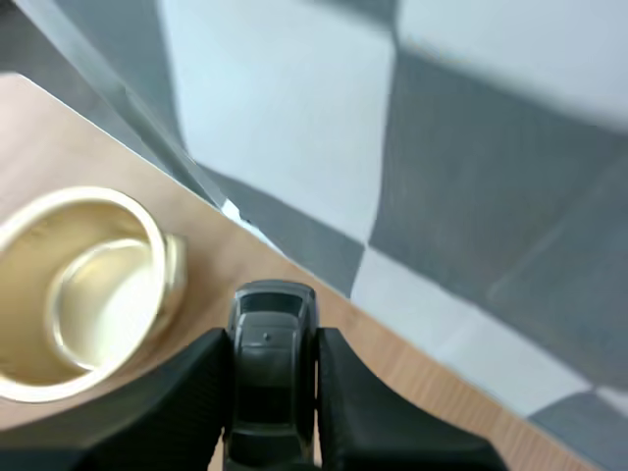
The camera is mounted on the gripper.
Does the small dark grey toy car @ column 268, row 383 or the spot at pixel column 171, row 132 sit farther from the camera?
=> The spot at pixel column 171, row 132
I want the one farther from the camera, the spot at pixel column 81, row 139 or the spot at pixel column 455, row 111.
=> The spot at pixel column 81, row 139
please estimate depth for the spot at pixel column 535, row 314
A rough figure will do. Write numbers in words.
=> Nineteen centimetres
